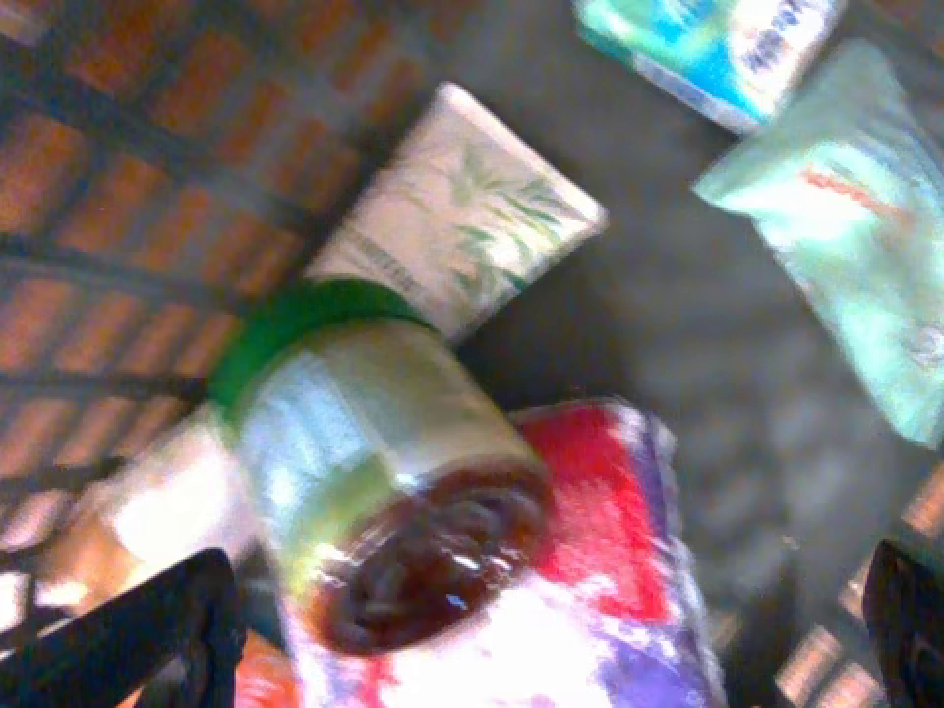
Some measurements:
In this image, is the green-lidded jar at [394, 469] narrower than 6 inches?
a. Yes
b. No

a. Yes

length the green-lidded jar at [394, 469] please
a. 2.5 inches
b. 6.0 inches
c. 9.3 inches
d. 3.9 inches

d. 3.9 inches

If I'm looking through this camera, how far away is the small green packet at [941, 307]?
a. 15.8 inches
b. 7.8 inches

b. 7.8 inches

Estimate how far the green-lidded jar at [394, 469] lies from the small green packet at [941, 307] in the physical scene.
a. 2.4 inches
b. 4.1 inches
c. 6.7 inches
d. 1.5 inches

c. 6.7 inches

